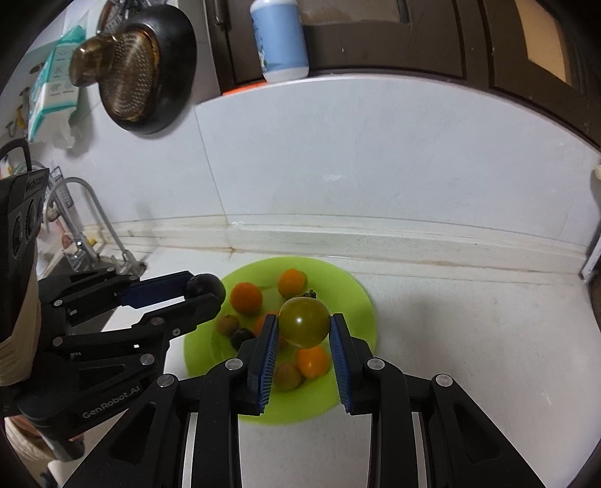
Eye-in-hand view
point <145, 150> distance to camera: 29.8 cm
point <135, 232> z distance from camera: 43.5 cm
sensor-to-point <220, 389> distance: 6.0 cm
est. distance point <220, 389> to point <135, 232>: 53.5 cm
foreground pick, point <265, 275> vs point <381, 110>: Point <381, 110>
3D distance between point <395, 301> and point <265, 275>: 17.2 cm
spatial distance point <381, 110> to point <145, 150>: 37.0 cm
point <378, 386> compared to point <395, 301>, nearer: Point <378, 386>
